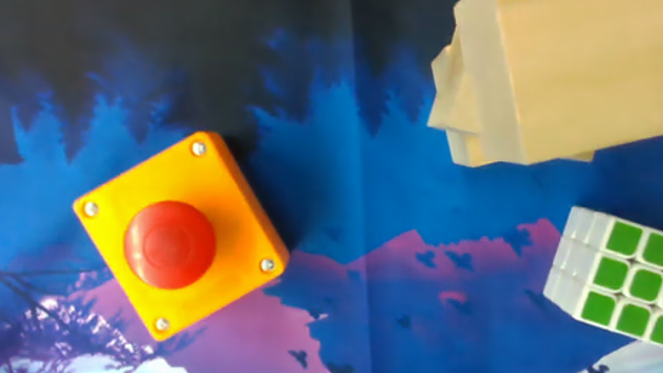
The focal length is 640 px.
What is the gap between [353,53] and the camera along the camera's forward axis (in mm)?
365

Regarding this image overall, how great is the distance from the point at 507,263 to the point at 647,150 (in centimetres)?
10.2

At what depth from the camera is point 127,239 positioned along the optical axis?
11.32 inches

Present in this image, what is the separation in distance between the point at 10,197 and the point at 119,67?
0.314 feet

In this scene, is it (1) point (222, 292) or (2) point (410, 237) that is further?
(2) point (410, 237)

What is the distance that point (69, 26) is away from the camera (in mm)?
366

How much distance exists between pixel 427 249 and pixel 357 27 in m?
0.13

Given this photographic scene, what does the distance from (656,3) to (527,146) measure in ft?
0.18

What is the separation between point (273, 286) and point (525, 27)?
232 mm

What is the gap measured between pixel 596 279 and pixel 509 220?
0.217ft

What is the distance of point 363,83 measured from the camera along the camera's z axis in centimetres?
36.5

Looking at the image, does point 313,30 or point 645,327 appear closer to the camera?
point 645,327

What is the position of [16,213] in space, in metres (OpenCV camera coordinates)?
(-0.177, 0.016, 0.373)

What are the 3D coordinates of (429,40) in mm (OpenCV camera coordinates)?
(55, -82, 363)

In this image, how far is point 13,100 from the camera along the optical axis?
36.9 cm

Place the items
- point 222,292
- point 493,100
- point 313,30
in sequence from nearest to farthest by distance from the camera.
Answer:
point 493,100, point 222,292, point 313,30

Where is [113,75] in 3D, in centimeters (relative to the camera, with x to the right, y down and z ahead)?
(-12.1, -6.2, 36.8)

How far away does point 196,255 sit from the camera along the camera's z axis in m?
0.29

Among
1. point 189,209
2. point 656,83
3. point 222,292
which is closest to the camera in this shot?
point 656,83

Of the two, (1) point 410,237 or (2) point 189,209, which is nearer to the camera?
(2) point 189,209

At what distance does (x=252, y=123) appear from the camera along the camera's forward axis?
368 millimetres

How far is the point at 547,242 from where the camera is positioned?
37.0 cm

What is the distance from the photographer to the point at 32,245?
0.38 m
